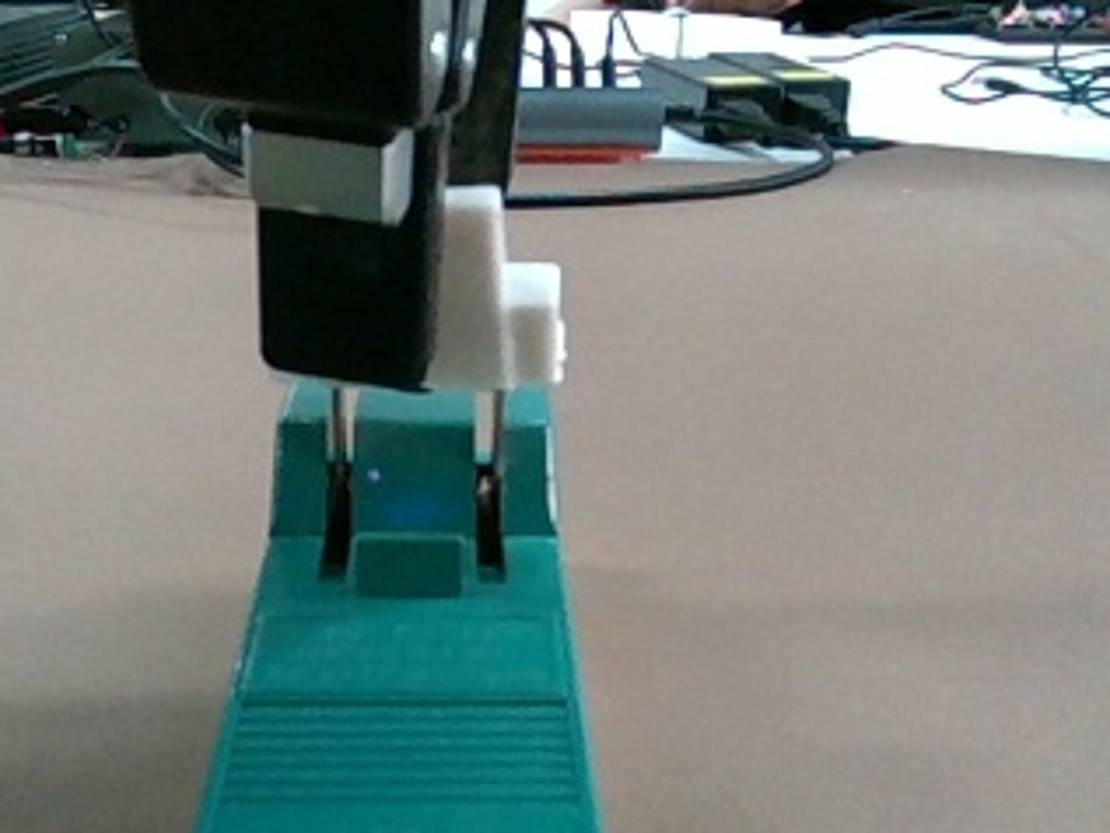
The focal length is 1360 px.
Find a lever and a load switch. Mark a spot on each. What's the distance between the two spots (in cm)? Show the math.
Lever: at (509, 302), depth ≈ 19.5 cm
Load switch: at (393, 747), depth ≈ 15.6 cm
Difference in the image plane ≈ 5.7 cm
Depth difference = 19.5 - 15.6 = 3.9 cm
Total distance = √(difference in the image plane² + depth difference²) = √(5.7² + 3.9²) = 6.9 cm
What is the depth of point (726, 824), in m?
0.19
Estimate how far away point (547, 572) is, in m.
0.19
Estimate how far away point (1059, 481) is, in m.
0.30
